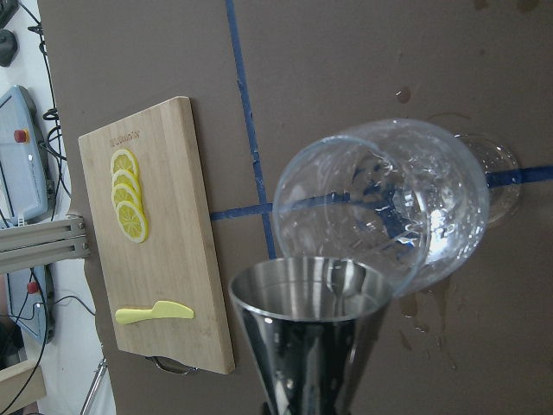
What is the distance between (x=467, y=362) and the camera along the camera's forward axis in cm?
32.0

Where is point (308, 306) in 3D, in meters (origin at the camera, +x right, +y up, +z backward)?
(0.014, -0.043, -0.177)

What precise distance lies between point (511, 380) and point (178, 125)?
0.402 metres

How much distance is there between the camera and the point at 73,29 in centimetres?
59.8

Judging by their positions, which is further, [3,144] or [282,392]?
[3,144]

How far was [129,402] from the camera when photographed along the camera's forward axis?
0.656m

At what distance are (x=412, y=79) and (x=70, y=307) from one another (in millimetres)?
953

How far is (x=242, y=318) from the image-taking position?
0.526 ft

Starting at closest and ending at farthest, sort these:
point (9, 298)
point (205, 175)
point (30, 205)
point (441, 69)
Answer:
point (441, 69), point (205, 175), point (30, 205), point (9, 298)

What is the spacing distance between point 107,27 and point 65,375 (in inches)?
35.71

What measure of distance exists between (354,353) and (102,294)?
59.3cm

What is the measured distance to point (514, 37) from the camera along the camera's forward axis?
0.887 feet

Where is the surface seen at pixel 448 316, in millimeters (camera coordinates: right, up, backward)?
(139, -86, -324)

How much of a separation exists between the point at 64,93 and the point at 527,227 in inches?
25.94

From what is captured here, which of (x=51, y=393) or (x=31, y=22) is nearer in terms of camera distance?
(x=31, y=22)

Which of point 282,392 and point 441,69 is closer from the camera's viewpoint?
point 282,392

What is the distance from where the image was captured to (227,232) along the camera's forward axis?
46.2 cm

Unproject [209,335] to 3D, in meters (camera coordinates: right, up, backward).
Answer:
(-0.081, -0.151, -0.483)

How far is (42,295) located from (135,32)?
29.75 inches

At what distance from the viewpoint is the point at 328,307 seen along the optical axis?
0.176m

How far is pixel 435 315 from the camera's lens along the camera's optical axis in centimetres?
33.1

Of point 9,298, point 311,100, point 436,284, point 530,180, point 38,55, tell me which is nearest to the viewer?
point 530,180

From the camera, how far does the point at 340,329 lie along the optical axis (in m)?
0.144
